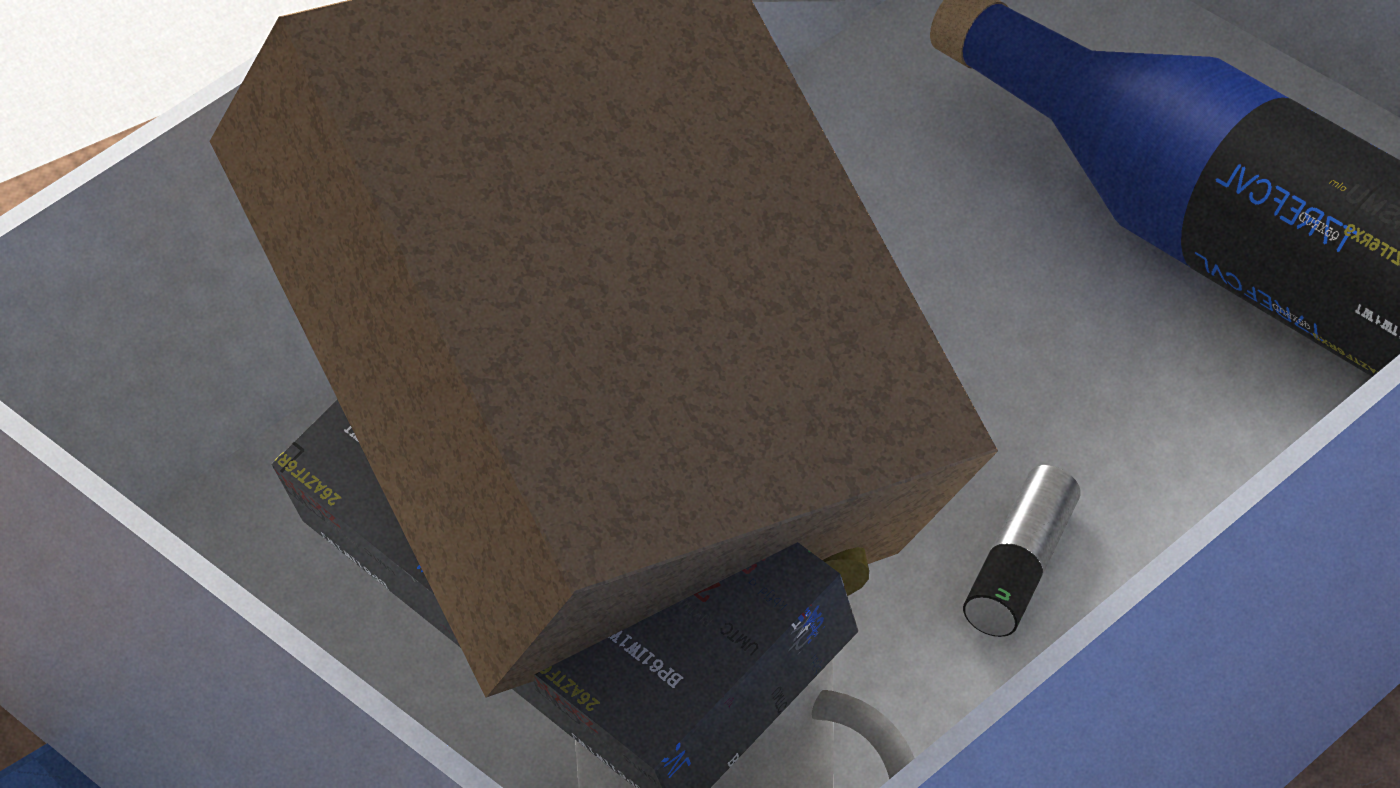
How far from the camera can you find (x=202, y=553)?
1.512 metres

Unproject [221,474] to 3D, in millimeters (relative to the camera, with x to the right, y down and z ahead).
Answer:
(-181, 30, 1540)

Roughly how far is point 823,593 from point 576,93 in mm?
179

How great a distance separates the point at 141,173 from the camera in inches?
56.24

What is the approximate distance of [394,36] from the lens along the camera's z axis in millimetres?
1283

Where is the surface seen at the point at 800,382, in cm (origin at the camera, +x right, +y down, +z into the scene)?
(3.2, -0.4, 128.1)

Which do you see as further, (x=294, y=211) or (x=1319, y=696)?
(x=1319, y=696)

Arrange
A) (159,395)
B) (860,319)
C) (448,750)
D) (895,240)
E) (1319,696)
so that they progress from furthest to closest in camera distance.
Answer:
(895,240)
(159,395)
(1319,696)
(860,319)
(448,750)

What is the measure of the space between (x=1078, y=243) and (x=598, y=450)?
42.6cm

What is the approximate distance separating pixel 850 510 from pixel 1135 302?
345 millimetres

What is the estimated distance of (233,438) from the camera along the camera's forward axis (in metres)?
1.544

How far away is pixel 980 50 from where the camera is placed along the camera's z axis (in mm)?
1636

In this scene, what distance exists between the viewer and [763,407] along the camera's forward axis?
50.05 inches

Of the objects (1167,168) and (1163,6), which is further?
(1163,6)

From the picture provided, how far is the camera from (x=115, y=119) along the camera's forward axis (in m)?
2.821

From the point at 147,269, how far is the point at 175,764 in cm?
19.1

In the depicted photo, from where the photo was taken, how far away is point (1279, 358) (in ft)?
5.146
